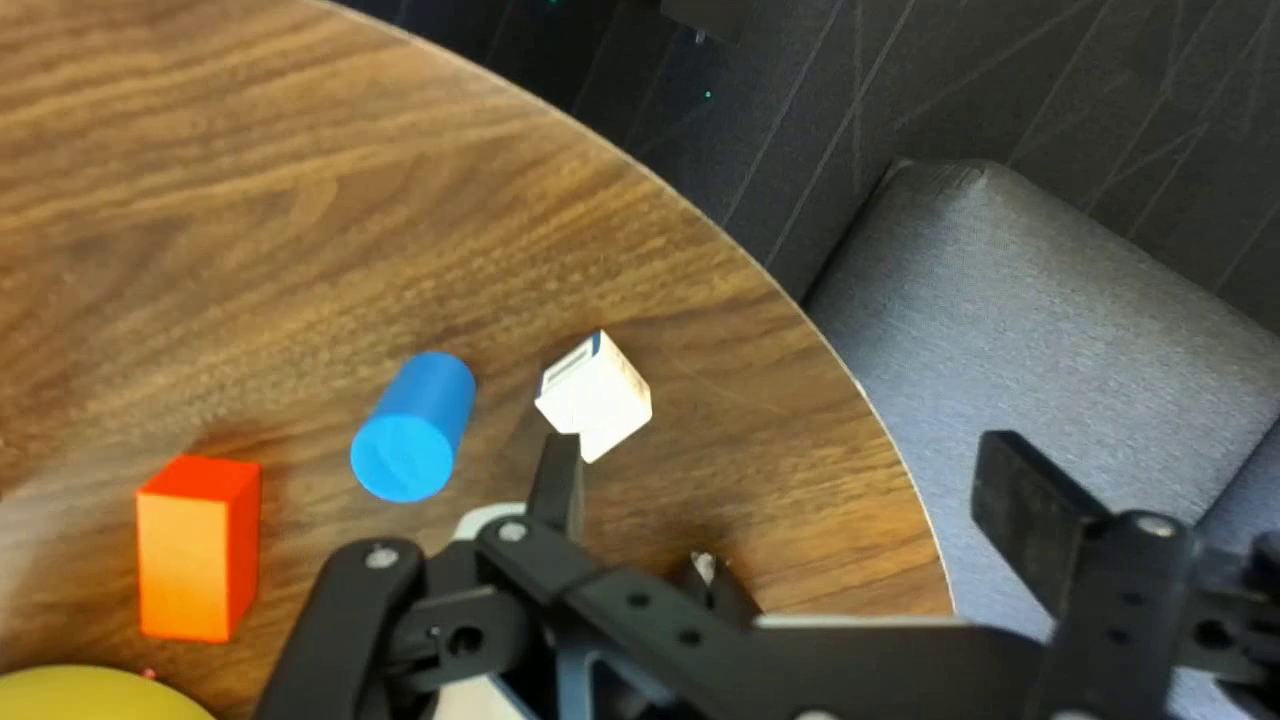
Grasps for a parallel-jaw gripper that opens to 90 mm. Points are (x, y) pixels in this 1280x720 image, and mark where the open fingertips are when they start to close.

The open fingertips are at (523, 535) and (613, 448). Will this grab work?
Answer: No

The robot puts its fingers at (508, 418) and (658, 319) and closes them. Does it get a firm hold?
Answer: No

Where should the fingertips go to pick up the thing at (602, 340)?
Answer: [[542, 425], [649, 339]]

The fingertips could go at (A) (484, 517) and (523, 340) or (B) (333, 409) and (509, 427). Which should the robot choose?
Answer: B

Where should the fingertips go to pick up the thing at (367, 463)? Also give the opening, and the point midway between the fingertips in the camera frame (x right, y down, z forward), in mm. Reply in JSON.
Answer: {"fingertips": [[347, 385], [493, 447]], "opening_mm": 52, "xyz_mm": [-75, 18, 246]}

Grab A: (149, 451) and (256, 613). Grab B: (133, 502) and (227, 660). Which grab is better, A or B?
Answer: A

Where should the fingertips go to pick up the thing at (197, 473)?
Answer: [[115, 526], [310, 536]]

